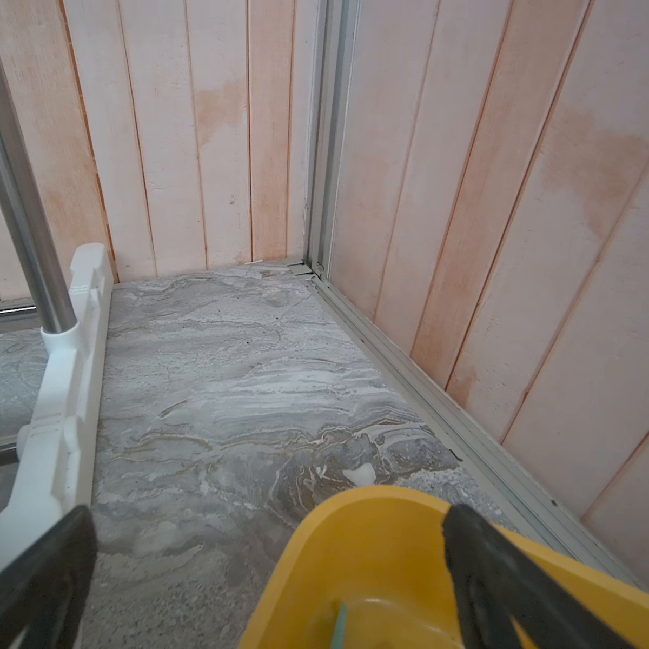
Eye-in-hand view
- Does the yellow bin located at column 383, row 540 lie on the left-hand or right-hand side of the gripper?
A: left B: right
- B
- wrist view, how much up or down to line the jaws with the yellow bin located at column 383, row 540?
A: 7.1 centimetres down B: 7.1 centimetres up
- A
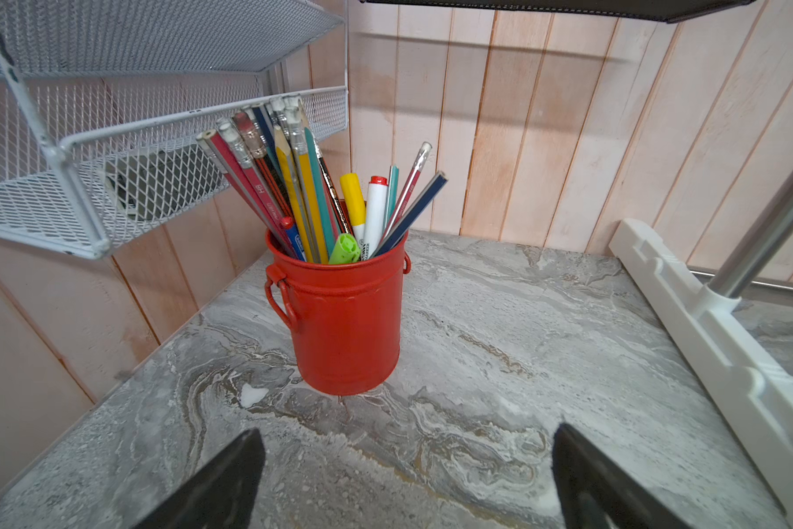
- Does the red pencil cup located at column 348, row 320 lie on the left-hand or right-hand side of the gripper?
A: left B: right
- A
